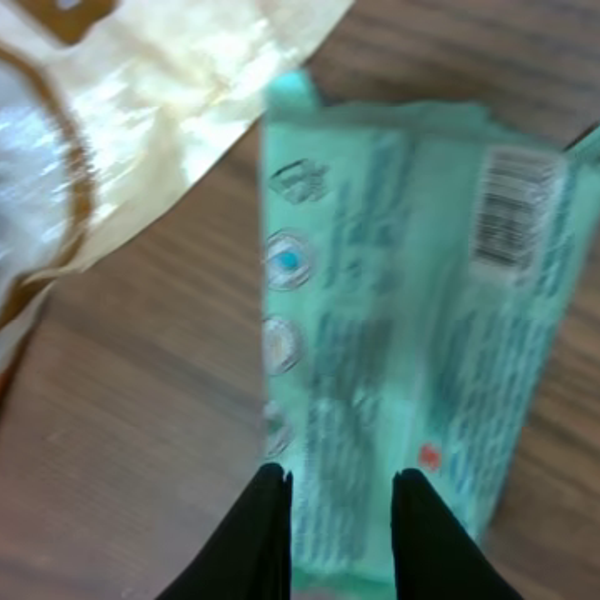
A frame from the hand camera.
Suppose you trimmed away the left half of the picture. Would most of the white barcode label at (x=522, y=177) remain? Answer: yes
If the robot turned its wrist camera as little as possible so that the white barcode label at (x=522, y=177) ended up dead centre, would it turn left or right? Answer: right
